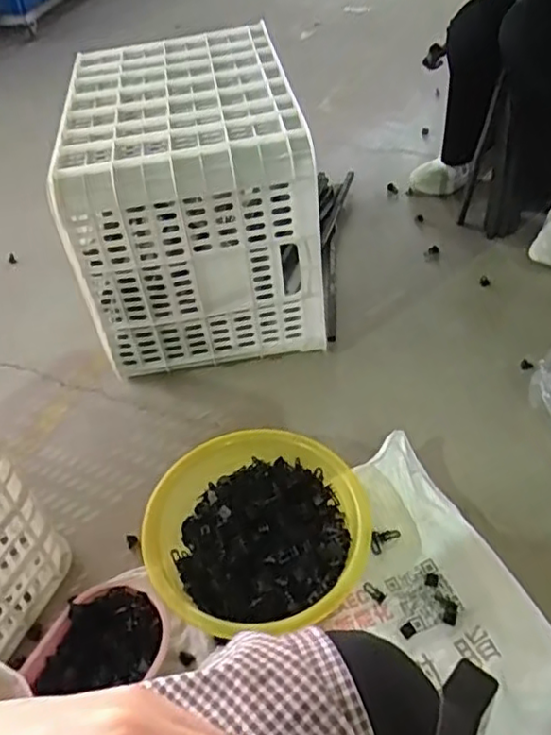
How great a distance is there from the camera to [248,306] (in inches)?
43.22

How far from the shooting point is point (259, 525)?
2.977ft

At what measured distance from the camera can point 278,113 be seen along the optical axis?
1019 millimetres

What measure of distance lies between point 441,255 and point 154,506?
874 millimetres

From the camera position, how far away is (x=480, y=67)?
4.449ft

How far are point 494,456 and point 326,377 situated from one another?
316 millimetres

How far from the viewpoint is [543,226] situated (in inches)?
54.81

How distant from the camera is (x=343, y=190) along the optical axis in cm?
163.8

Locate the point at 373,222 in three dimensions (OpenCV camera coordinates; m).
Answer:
(0.238, -0.351, 1.553)

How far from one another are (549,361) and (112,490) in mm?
759

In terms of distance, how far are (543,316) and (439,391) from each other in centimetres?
26.3

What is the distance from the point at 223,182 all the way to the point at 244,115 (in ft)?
0.676

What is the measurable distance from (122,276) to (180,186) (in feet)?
0.594

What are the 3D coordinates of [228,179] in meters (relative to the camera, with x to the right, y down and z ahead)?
(-0.071, -0.280, 0.953)

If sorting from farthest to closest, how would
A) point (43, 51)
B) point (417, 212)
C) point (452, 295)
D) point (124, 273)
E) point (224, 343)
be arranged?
point (43, 51) > point (417, 212) > point (452, 295) > point (224, 343) > point (124, 273)

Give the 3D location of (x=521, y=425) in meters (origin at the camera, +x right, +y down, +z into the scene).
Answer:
(0.411, 0.097, 1.084)

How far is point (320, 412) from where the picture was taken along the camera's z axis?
1.133 meters

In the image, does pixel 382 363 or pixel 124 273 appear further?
pixel 382 363

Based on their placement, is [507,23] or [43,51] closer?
[507,23]

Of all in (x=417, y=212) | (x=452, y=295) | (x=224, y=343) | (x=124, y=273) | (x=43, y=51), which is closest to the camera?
(x=124, y=273)

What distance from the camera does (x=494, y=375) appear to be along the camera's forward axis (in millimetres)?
1160

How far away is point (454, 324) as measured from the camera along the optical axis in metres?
1.260

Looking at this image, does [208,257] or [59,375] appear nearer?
[208,257]
